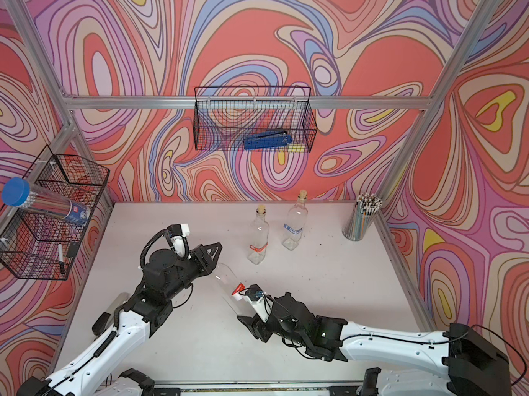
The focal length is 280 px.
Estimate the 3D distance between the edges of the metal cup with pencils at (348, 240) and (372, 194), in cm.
19.9
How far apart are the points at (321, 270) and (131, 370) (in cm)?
69.4
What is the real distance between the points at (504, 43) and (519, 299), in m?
0.621
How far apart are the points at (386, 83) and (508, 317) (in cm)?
73.2
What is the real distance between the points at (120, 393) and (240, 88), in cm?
89.7
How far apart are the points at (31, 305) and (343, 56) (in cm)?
115.8
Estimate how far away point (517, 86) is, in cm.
65.8
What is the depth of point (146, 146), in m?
1.059
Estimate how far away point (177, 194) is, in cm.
123.1
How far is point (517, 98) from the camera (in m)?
0.658
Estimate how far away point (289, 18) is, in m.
0.771
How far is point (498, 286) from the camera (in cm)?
70.0
